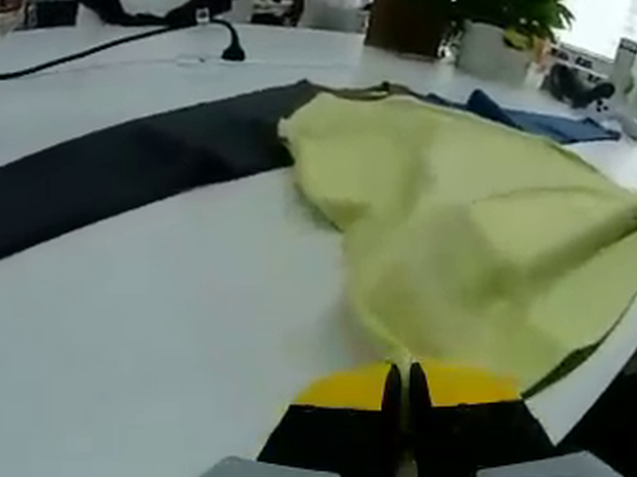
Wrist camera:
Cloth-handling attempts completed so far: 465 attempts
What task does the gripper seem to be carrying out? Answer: It seems to be gripping and moving a piece of fabric on the table.
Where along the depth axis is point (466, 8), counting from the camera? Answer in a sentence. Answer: Point (466, 8) sits 82 centimetres from the camera.
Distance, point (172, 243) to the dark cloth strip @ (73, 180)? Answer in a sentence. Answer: From point (172, 243) to the dark cloth strip @ (73, 180) it is 9 centimetres.
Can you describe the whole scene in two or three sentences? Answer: A gripper with dark fingertips is over a white table, at the edge of a piece of yellow-green fabric. Darker fabric lies behind it, stretching off to the left, with some blue fabric to the right. In the background there are a black cable, a leafy green plant and other clutter.
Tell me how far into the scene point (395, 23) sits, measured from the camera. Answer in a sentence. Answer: Point (395, 23) sits 95 centimetres from the camera.
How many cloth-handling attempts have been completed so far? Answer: 465 attempts
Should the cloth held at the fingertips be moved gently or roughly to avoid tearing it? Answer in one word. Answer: Gently
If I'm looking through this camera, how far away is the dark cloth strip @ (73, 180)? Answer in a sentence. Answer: Relative to the camera, the dark cloth strip @ (73, 180) sits at a depth of 21 centimetres.
